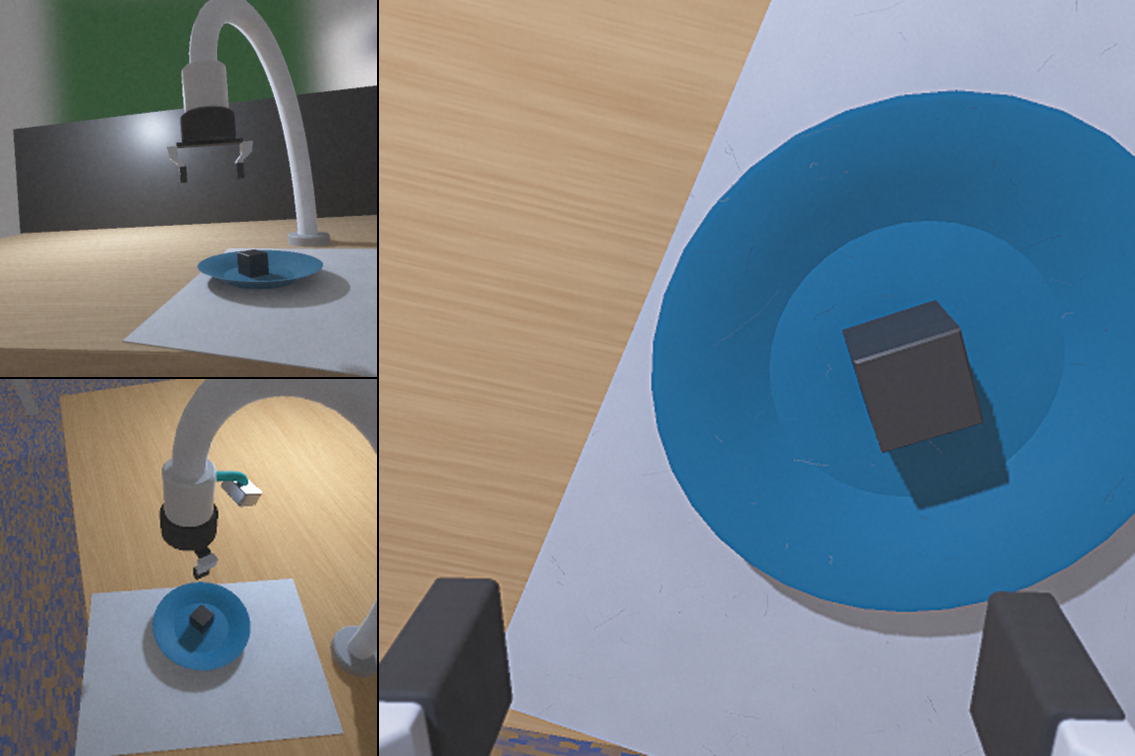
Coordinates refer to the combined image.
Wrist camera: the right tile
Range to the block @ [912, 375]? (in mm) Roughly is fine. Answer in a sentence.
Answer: The camera is 220 mm from the block @ [912, 375].
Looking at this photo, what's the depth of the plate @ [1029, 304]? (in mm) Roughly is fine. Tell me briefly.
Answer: 246 mm or so.
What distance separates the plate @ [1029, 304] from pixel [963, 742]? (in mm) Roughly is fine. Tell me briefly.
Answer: About 205 mm.
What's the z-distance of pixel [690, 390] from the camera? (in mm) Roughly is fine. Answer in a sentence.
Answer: The camera is 244 mm from pixel [690, 390].
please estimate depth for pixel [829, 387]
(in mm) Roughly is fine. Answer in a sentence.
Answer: It's about 257 mm away.
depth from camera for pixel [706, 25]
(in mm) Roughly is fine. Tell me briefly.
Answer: Somewhere near 219 mm.
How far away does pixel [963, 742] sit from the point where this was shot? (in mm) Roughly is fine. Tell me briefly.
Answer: About 325 mm from the camera.
